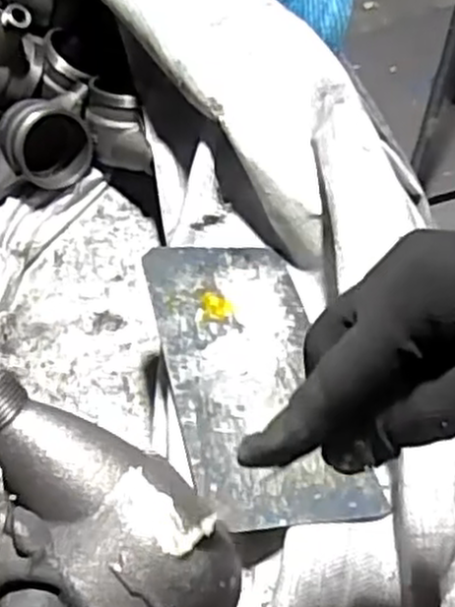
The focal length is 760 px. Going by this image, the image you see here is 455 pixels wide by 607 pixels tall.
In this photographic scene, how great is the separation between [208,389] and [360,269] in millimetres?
132

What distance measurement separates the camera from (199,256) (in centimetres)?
60.3

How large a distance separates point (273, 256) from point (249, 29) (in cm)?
18.7

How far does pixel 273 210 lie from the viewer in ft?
1.98

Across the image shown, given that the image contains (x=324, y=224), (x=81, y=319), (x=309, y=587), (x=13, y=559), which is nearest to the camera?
(x=13, y=559)

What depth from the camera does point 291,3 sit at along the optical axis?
0.66 m

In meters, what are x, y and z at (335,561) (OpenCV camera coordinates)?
(0.061, 0.148, 0.451)

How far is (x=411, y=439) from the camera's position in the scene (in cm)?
26.5

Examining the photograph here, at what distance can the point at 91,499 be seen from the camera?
267 millimetres

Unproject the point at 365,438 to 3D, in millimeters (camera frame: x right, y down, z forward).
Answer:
(47, 46, 270)

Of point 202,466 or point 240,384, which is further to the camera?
point 240,384

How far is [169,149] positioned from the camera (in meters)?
0.70

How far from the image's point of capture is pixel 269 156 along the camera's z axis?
1.959ft

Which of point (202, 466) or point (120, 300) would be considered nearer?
point (202, 466)

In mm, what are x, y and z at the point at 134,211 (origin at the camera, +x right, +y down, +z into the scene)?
(-96, -96, 775)

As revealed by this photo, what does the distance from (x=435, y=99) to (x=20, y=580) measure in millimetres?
711

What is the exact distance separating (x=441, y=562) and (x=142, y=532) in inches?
9.15

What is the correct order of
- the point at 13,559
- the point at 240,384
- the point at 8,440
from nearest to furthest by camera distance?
1. the point at 13,559
2. the point at 8,440
3. the point at 240,384

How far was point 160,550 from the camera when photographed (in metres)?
0.26

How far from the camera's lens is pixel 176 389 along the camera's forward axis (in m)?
0.51

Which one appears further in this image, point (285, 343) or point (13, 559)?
point (285, 343)

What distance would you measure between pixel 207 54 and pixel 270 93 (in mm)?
61
